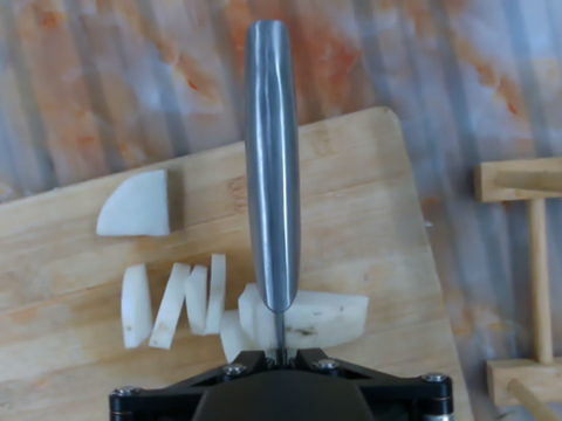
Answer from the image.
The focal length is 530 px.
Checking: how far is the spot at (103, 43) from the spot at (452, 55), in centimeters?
It's about 19.9 cm.
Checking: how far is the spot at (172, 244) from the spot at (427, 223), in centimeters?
It's about 14.5 cm.
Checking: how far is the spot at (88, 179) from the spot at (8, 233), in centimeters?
It's about 5.2 cm.
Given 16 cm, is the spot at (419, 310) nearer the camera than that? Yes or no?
No
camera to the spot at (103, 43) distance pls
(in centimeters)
Around 31.0 cm.
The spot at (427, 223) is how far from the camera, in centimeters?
30.3 cm, roughly.
